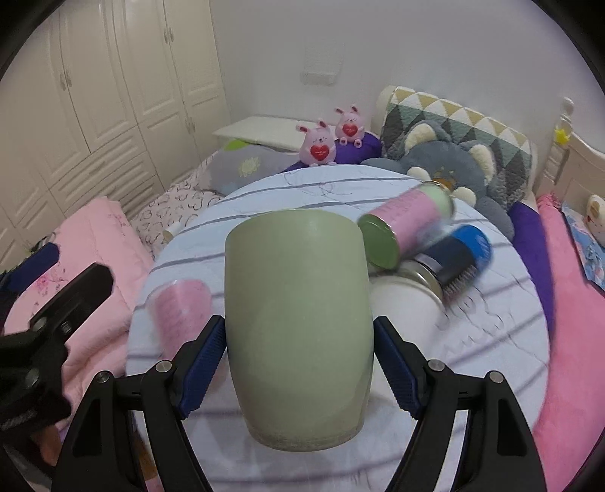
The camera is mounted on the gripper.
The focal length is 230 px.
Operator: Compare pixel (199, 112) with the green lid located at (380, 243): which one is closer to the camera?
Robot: The green lid located at (380, 243).
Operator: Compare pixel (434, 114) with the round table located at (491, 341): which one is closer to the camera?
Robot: The round table located at (491, 341).
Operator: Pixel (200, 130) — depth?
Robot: 61.3 inches.
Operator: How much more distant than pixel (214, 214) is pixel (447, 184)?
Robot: 12.1 inches.
